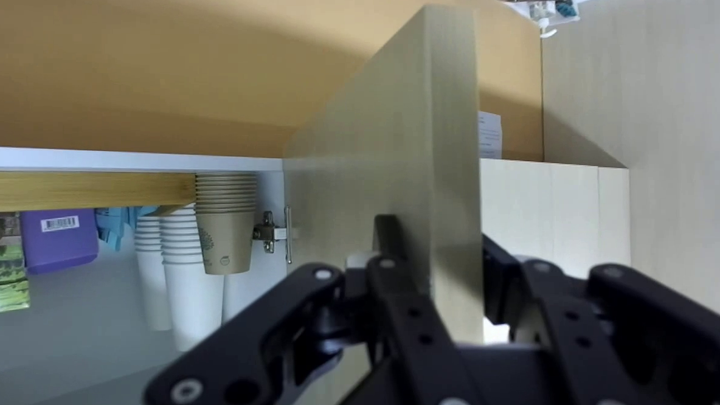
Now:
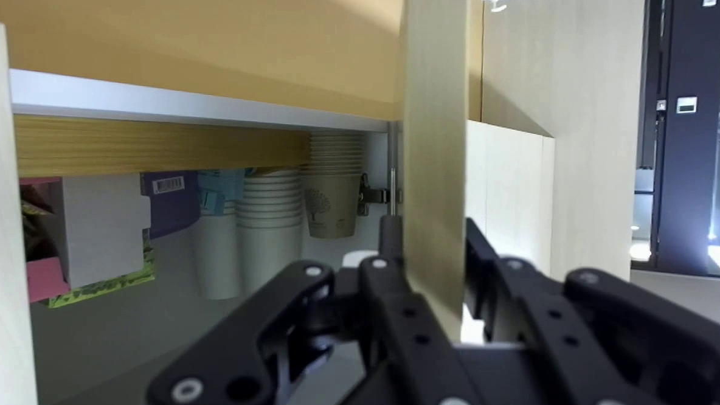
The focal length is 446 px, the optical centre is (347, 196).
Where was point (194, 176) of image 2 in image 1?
[93, 215]
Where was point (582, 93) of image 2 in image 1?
[658, 116]
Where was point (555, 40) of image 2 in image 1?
[622, 61]
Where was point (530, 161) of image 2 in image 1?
[575, 194]
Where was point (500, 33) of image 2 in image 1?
[560, 59]
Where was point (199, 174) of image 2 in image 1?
[97, 214]
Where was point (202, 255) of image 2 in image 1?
[144, 288]
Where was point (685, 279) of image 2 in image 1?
out of view
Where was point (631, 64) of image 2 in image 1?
[717, 80]
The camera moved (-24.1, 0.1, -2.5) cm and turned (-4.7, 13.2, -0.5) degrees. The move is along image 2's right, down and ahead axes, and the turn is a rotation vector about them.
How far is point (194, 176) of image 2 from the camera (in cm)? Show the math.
Match in image 1: (93, 215)
Lens distortion: small
Corrected for the turn = (93, 215) rotated by (4.7, -13.2, 0.5) degrees = (-67, 175)
Shift in x = -67 - 194 = -261 px
Pixels from centre = -67 - 347 = -414 px
Depth = (focal length × move right - pixels from centre × move ahead) / shift = (446 × (-24.1) - (-414) × (-2.5)) / (-261) = (-10748.6 - 1035) / (-261) = -11783.6 / (-261) = 45.1 cm
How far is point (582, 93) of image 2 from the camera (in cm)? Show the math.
Match in image 1: (658, 116)
Lens distortion: small
Corrected for the turn = (658, 116) rotated by (4.7, -13.2, 0.5) degrees = (529, 91)
Shift in x = 529 - 582 = -53 px
Pixels from centre = 529 - 347 = 182 px
Depth = (focal length × move right - pixels from centre × move ahead) / shift = (446 × (-24.1) - 182 × (-2.5)) / (-53) = (-10748.6 - (-455)) / (-53) = -10293.6 / (-53) = 194.2 cm
